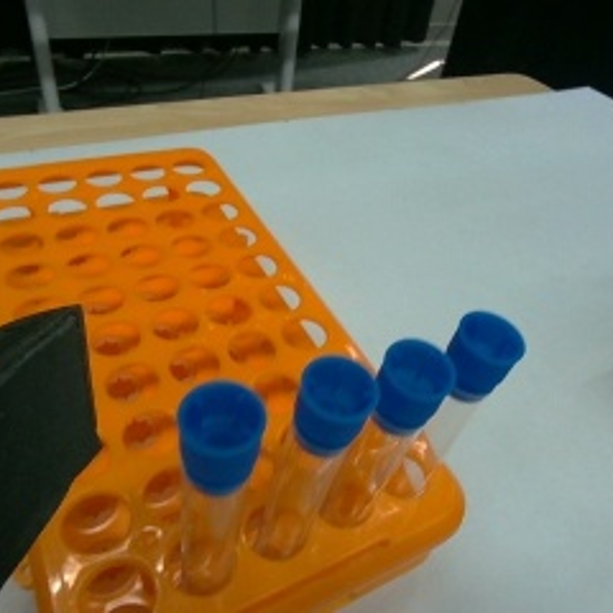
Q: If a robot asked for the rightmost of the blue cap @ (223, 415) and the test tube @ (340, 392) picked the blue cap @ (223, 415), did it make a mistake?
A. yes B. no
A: A. yes
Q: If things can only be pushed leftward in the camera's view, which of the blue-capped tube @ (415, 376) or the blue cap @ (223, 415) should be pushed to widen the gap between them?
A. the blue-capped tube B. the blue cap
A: B. the blue cap
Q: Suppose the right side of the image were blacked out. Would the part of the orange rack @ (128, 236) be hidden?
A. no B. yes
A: A. no
